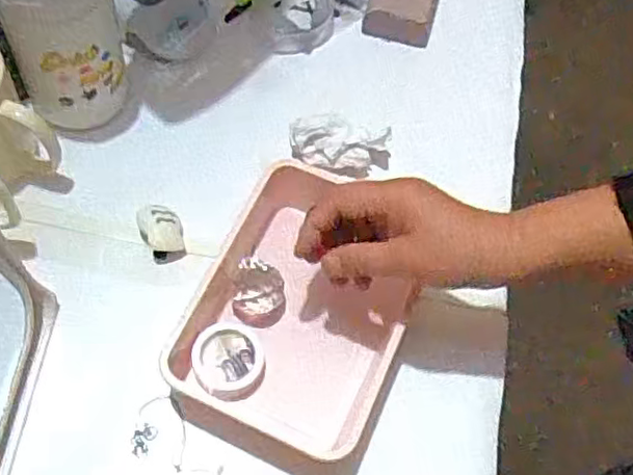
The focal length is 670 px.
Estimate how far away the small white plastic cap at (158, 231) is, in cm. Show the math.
Edge pixels: (160, 205), (160, 264)
Real span ≈ 4.7 cm
Span in the image = 264 - 205 = 59 px
Depth = focal length × real span / span in the image = 670 × 4.7 / 59 = 53.4 cm
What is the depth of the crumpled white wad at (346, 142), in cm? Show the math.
Edge pixels: (289, 134), (390, 156)
Real span ≈ 8.9 cm
Span in the image = √((390 - 289)² + (156 - 134)²) = 103 px
Depth = focal length × real span / span in the image = 670 × 8.9 / 103 = 57.9 cm
